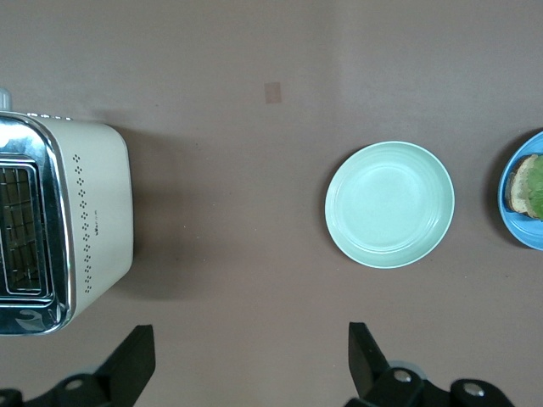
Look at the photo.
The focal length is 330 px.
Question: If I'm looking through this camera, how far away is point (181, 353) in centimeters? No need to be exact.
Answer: 57 cm.

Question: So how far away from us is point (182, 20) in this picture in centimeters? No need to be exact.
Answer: 47 cm.

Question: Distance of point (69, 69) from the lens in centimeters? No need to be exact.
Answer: 48 cm.

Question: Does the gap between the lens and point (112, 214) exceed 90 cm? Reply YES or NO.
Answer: NO.

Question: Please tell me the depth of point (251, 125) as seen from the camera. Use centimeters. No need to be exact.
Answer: 50 cm.

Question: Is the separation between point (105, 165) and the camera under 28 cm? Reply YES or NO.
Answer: NO.

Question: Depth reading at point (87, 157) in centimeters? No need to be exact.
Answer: 38 cm.

